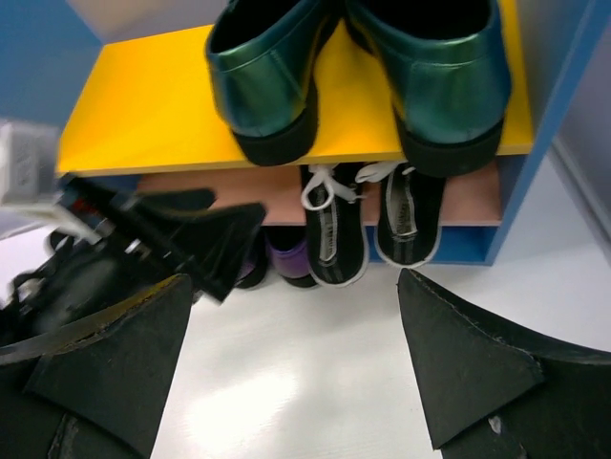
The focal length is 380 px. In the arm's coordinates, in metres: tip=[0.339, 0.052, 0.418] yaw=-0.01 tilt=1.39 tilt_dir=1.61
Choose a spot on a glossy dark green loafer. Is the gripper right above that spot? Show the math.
Glossy dark green loafer: at (263, 45)
Going straight down, the gripper lands at: (394, 391)
Error right in the picture ≈ -0.026 m
Error up in the picture ≈ 0.175 m
Picture right, in the arm's axes = (cos(yaw), sin(yaw)) = (cos(-0.01), sin(-0.01)) = (1.000, -0.010)
Picture up, in the arm's axes = (-sin(yaw), cos(yaw)) = (0.010, 1.000)
Move = error right × picture right + error up × picture up = -0.026 × (1.000, -0.010) + 0.175 × (0.010, 1.000) = (-0.024, 0.175) m
Goal = tip + move = (0.339, 0.052) + (-0.024, 0.175) = (0.315, 0.227) m
Distance to move = √((-0.024)² + 0.175²) = 0.177 m
Lined up (within 0.02 m)? 0.177 ≥ 0.02, so no
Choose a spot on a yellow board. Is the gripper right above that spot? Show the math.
Yellow board: at (143, 117)
Going straight down, the gripper lands at: (394, 391)
Error right in the picture ≈ -0.208 m
Error up in the picture ≈ 0.253 m
Picture right, in the arm's axes = (cos(yaw), sin(yaw)) = (cos(-0.01), sin(-0.01)) = (1.000, -0.010)
Picture up, in the arm's axes = (-sin(yaw), cos(yaw)) = (0.010, 1.000)
Move = error right × picture right + error up × picture up = -0.208 × (1.000, -0.010) + 0.253 × (0.010, 1.000) = (-0.205, 0.255) m
Goal = tip + move = (0.339, 0.052) + (-0.205, 0.255) = (0.134, 0.307) m
Distance to move = √((-0.205)² + 0.255²) = 0.327 m
Lined up (within 0.02 m)? 0.327 ≥ 0.02, so no
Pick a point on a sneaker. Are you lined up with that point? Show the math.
Sneaker: at (338, 248)
Going straight down, the gripper lands at: (394, 391)
Error right in the picture ≈ -0.019 m
Error up in the picture ≈ 0.107 m
Picture right, in the arm's axes = (cos(yaw), sin(yaw)) = (cos(-0.01), sin(-0.01)) = (1.000, -0.010)
Picture up, in the arm's axes = (-sin(yaw), cos(yaw)) = (0.010, 1.000)
Move = error right × picture right + error up × picture up = -0.019 × (1.000, -0.010) + 0.107 × (0.010, 1.000) = (-0.018, 0.107) m
Goal = tip + move = (0.339, 0.052) + (-0.018, 0.107) = (0.321, 0.159) m
Distance to move = √((-0.018)² + 0.107²) = 0.109 m
Lined up (within 0.02 m)? 0.109 ≥ 0.02, so no
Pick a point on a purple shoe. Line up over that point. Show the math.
Purple shoe: at (287, 249)
Going straight down, the gripper lands at: (394, 391)
Error right in the picture ≈ -0.101 m
Error up in the picture ≈ 0.159 m
Picture right, in the arm's axes = (cos(yaw), sin(yaw)) = (cos(-0.01), sin(-0.01)) = (1.000, -0.010)
Picture up, in the arm's axes = (-sin(yaw), cos(yaw)) = (0.010, 1.000)
Move = error right × picture right + error up × picture up = -0.101 × (1.000, -0.010) + 0.159 × (0.010, 1.000) = (-0.099, 0.160) m
Goal = tip + move = (0.339, 0.052) + (-0.099, 0.160) = (0.240, 0.212) m
Distance to move = √((-0.099)² + 0.160²) = 0.188 m
Already lined up (within 0.02 m)? 0.188 ≥ 0.02, so no
